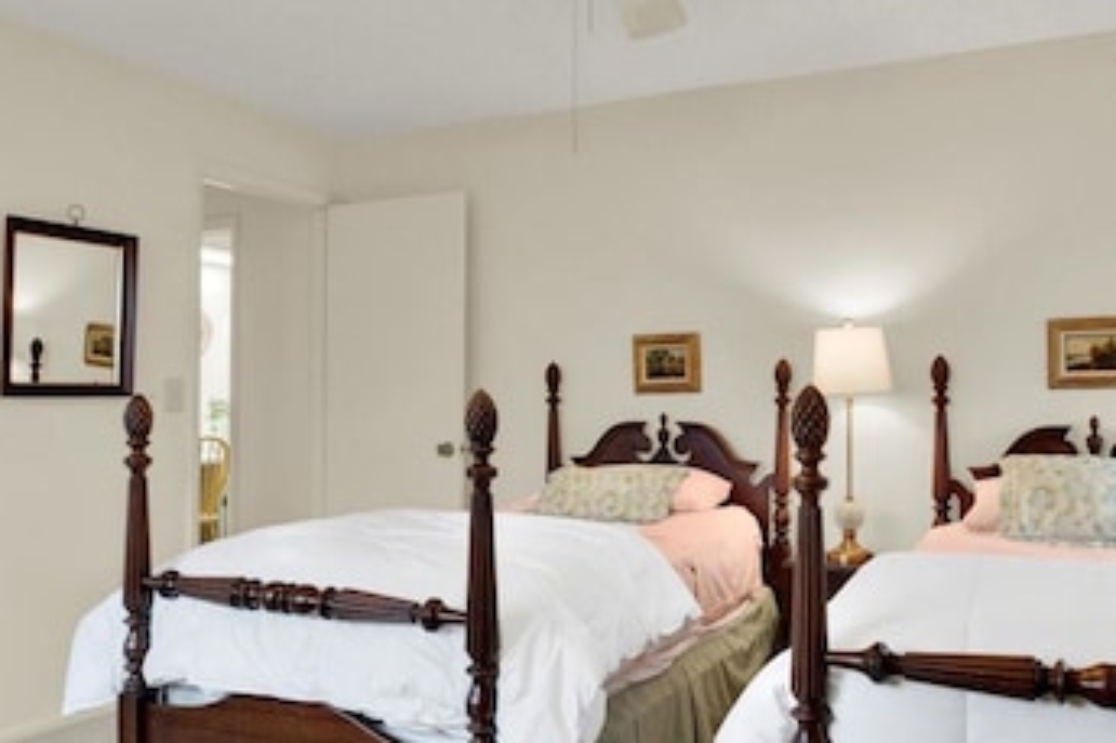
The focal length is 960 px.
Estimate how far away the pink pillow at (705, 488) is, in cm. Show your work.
Edges: (675, 492), (731, 492)
Real span ≈ 22.5 cm
Span in pixels = 731 - 675 = 56 px
Distance = focal length · real span / span in pixels = 960 · 22.5 / 56 = 385.7 cm
